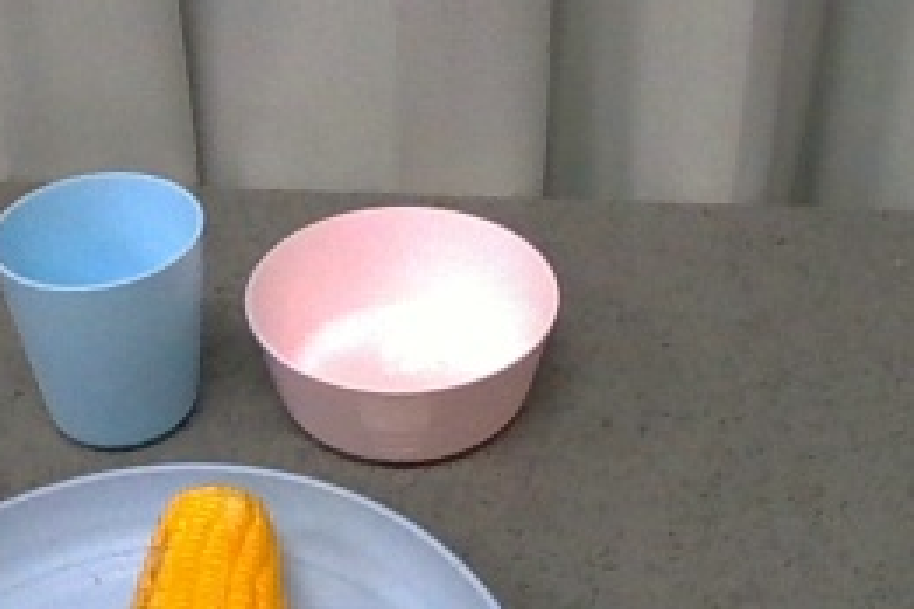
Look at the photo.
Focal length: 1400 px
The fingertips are 283 mm off the table.
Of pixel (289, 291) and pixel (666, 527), pixel (666, 527) is lower.
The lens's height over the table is 354 mm.
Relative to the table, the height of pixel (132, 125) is 36 mm.
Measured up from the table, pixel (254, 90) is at 50 mm.
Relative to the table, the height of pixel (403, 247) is 34 mm.
